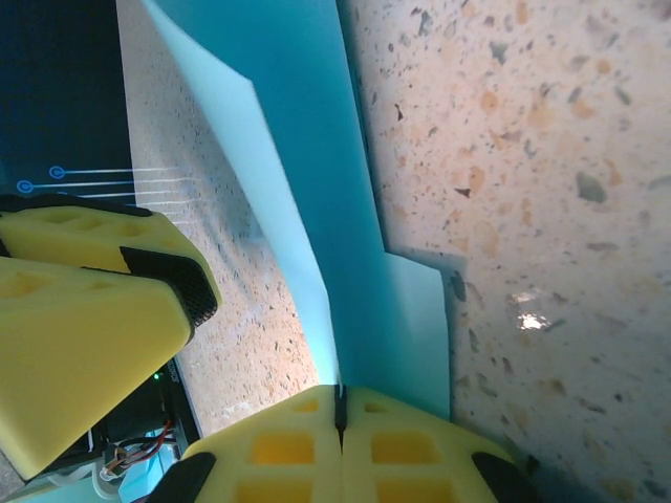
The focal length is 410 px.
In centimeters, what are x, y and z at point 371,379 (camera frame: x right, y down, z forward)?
(0.8, 2.8, 9.4)

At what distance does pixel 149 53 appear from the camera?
0.30m

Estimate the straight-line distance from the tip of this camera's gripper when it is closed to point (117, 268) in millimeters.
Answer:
66

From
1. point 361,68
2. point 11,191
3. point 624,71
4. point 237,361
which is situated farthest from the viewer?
point 11,191

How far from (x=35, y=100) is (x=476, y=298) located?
2.020 ft

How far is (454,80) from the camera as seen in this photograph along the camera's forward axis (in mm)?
65

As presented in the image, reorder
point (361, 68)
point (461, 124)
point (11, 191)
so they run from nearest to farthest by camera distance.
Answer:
point (461, 124), point (361, 68), point (11, 191)

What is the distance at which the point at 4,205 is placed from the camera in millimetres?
117

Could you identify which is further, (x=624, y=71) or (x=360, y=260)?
(x=360, y=260)

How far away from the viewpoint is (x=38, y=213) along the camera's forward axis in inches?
4.55

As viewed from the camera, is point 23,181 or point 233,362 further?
point 23,181

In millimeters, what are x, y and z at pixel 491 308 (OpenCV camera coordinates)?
(24, 8, 65)

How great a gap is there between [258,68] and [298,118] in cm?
1.9

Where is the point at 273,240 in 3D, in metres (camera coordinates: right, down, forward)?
(-0.021, -0.005, 0.137)

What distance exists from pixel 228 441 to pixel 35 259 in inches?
3.18

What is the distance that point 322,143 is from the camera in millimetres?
93

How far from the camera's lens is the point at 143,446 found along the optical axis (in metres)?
0.40

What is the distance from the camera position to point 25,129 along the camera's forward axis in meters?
0.51

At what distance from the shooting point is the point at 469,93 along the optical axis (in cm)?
6.3

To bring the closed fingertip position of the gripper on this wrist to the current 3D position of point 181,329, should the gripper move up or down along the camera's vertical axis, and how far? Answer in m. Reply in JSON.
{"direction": "up", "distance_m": 0.019}

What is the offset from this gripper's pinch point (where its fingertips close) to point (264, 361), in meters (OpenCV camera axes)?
(-0.031, 0.008, 0.074)

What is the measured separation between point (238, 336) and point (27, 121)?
501 millimetres

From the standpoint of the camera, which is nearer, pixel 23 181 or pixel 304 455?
pixel 304 455

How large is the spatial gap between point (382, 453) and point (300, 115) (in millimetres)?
74

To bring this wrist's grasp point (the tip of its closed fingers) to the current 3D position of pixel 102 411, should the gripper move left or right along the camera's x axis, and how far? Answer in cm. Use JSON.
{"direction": "left", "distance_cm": 4.8}

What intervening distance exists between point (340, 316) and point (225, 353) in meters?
0.14

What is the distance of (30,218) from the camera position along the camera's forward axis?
111mm
